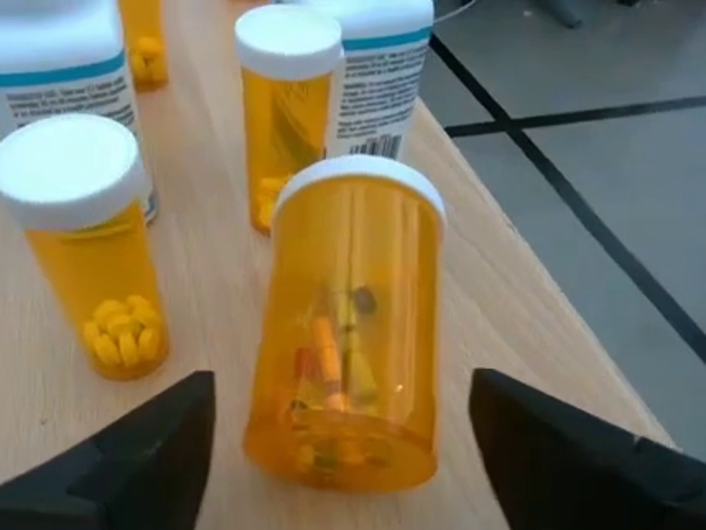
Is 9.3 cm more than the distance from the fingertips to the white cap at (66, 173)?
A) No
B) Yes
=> B
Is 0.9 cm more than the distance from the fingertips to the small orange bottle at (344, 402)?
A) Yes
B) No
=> B
